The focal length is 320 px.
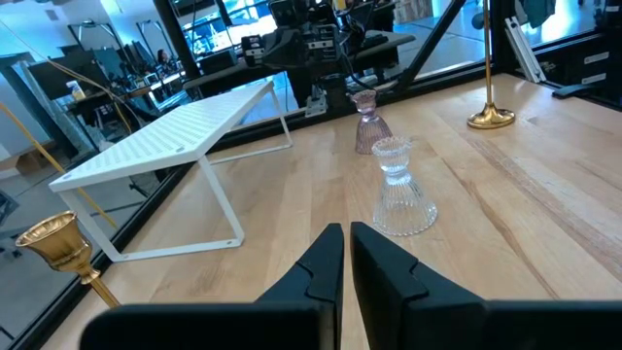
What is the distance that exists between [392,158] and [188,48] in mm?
967

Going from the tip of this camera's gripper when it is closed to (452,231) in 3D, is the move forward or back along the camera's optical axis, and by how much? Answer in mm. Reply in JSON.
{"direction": "forward", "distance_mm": 200}

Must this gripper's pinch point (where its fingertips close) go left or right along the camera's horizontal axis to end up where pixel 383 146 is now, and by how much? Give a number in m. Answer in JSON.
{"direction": "right", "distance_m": 0.060}

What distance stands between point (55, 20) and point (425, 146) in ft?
18.264

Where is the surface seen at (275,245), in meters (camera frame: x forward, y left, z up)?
(0.374, 0.045, -0.080)

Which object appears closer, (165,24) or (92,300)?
(92,300)

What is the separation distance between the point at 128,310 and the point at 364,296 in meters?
0.065

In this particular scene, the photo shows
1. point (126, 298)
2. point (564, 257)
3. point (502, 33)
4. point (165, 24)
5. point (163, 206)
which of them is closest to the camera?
point (564, 257)

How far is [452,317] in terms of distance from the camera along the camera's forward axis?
0.042 metres

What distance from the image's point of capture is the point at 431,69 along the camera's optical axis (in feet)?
2.480

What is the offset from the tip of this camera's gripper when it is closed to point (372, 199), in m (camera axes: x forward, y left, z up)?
(0.289, -0.065, -0.008)

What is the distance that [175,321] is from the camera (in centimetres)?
3.5

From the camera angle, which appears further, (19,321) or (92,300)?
(19,321)

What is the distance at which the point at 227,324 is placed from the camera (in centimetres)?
3.5

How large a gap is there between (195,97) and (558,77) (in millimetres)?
1012

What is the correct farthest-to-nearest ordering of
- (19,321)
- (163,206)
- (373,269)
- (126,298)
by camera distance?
(19,321)
(163,206)
(126,298)
(373,269)

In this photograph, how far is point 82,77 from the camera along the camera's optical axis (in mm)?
3588

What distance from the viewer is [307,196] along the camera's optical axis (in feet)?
1.486

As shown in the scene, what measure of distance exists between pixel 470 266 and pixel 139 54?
221.01 inches

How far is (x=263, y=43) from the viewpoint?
531mm

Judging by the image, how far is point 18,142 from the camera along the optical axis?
197.43 inches

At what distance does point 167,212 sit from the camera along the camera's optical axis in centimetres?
54.9

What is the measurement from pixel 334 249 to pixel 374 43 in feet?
3.506

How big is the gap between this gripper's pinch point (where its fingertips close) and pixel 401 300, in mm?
51

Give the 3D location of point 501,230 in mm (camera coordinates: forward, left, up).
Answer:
(291, -175, -49)

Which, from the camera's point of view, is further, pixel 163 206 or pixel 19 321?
pixel 19 321

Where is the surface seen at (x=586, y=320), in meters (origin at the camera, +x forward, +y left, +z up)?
(0.035, -0.030, -0.016)
